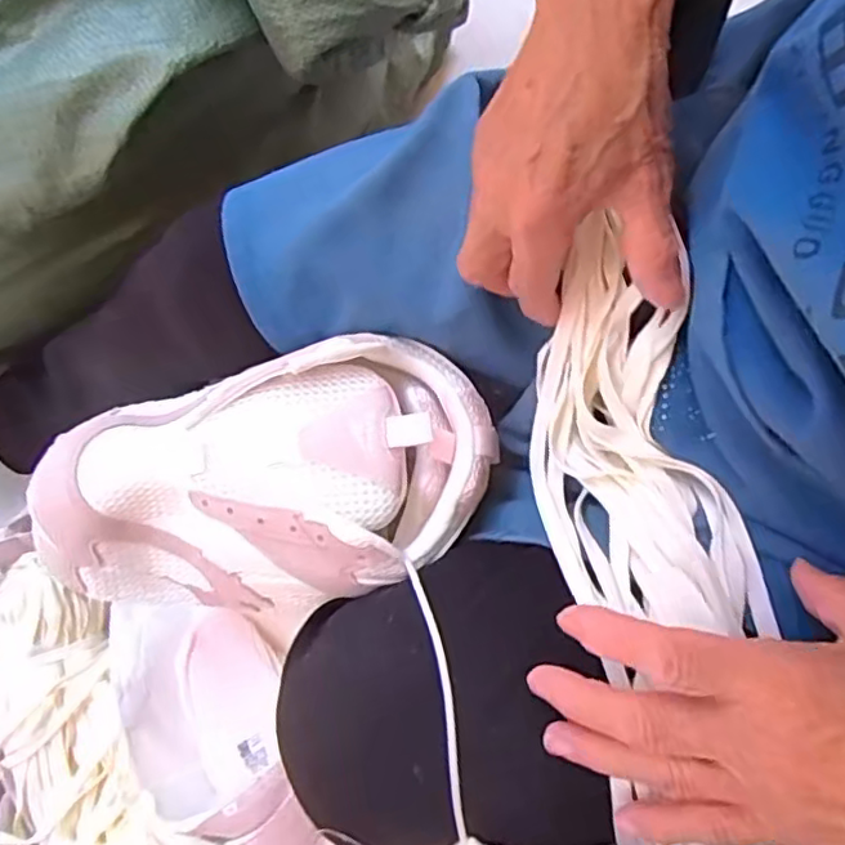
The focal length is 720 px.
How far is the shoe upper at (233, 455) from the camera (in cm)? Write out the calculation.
Edges: (41, 561), (490, 416)
Real span: about 24.5 cm
Span in the image = sqrt((490 - 41)^2 + (561 - 416)^2) = 472 px
Distance = focal length * real span / span in the image = 720 * 24.5 / 472 = 37.4 cm
